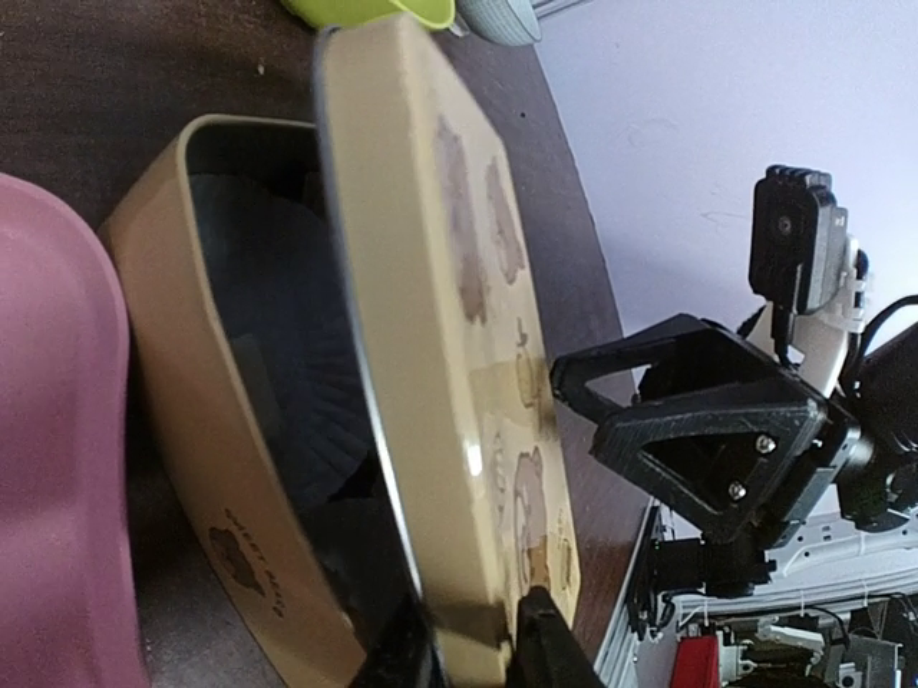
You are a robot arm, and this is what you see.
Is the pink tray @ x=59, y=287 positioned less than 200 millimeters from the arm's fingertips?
Yes.
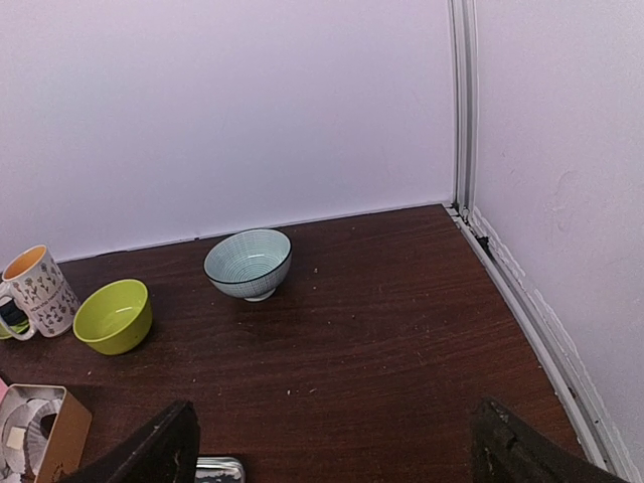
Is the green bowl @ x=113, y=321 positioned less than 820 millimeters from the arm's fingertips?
Yes.
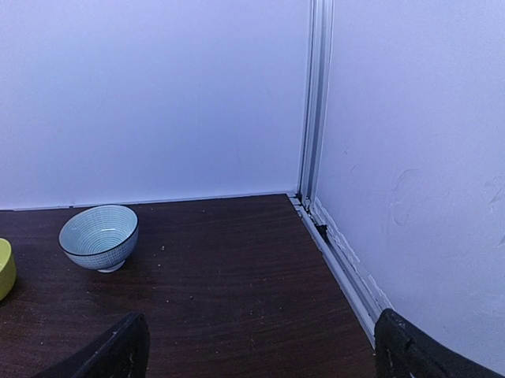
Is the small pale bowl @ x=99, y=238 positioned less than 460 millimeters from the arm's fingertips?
Yes.
